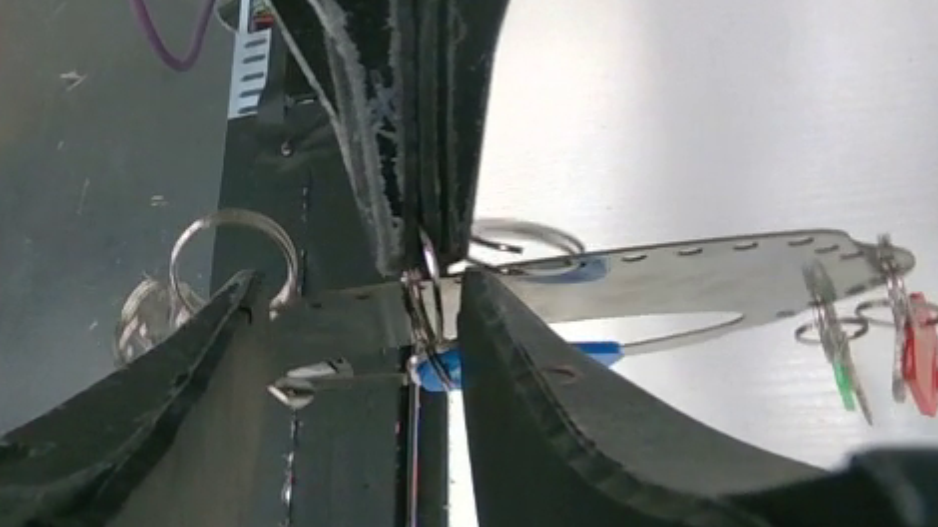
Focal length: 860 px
How far past the fingertips, in the pointing direction, is the red-tagged key at 925,368? (Unit: inches) 2.9
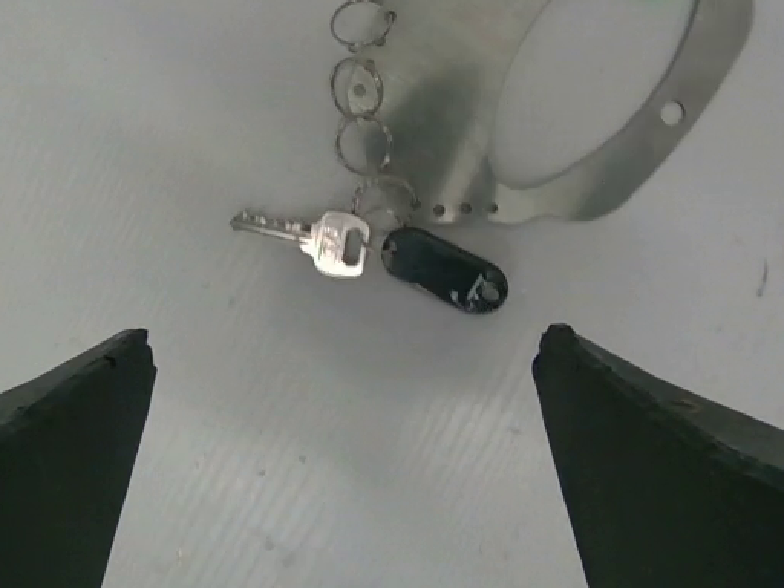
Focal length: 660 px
How far past the fingertips, in the pointing direction, is the key at 331,238? (Unit: inches) 3.3
